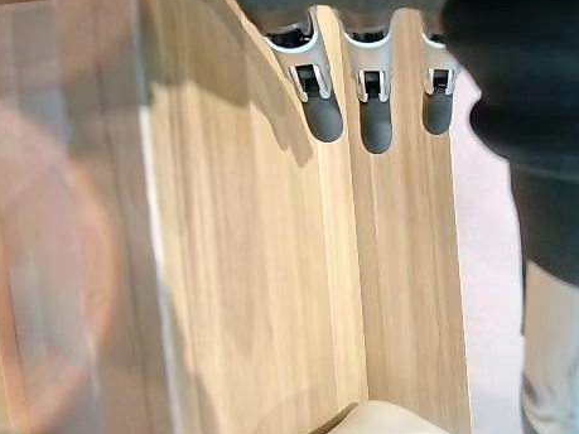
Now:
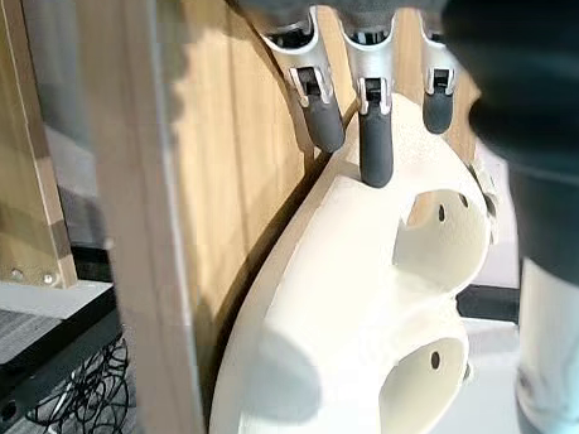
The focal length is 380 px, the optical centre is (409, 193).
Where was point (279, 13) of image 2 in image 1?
on the gripper
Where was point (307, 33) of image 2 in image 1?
on the gripper
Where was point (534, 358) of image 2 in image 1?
on the gripper
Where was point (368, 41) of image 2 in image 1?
on the gripper
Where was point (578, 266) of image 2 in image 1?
on the gripper
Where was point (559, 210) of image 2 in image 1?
on the gripper
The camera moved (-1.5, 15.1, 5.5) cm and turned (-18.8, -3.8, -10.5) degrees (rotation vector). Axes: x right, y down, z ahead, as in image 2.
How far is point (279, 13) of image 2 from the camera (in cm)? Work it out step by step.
Match in image 1: it moves with the camera, so can't triangulate
Estimated depth ≈ 7.2 cm
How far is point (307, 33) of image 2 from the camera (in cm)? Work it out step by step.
Match in image 1: it moves with the camera, so can't triangulate
Estimated depth ≈ 9.1 cm
